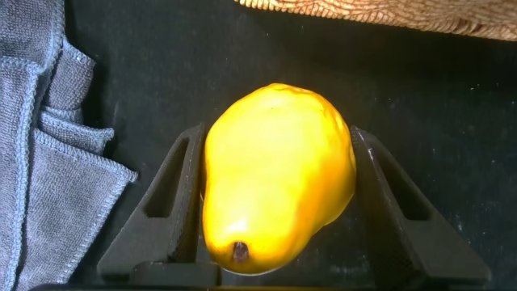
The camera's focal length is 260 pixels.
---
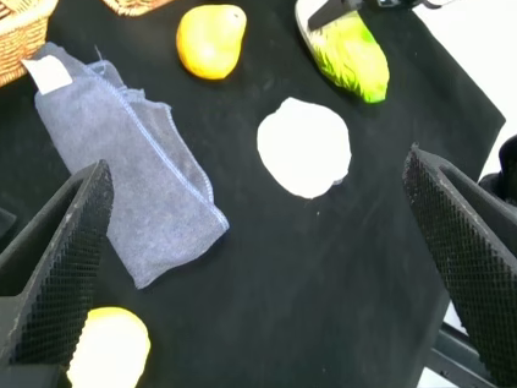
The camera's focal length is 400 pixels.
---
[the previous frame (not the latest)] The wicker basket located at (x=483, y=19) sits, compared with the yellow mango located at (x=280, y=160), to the right in the photo.
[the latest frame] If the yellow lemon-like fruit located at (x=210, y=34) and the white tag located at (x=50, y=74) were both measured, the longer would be the yellow lemon-like fruit.
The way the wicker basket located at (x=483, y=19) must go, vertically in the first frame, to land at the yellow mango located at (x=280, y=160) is down.
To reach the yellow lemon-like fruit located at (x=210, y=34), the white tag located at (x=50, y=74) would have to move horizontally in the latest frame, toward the right.
